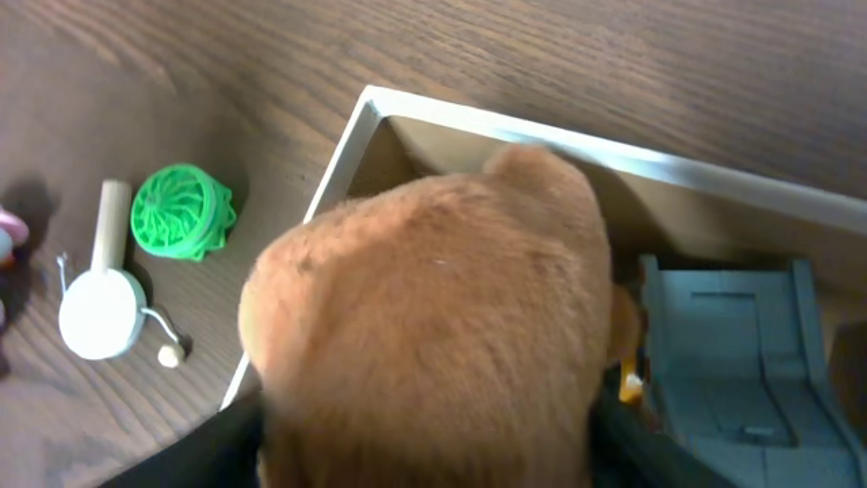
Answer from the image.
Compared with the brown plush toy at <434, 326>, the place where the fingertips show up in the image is lower.
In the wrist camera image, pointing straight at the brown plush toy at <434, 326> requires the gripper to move up.
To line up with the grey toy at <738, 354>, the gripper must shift right.
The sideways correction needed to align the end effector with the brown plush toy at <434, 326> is 0.1 cm right.
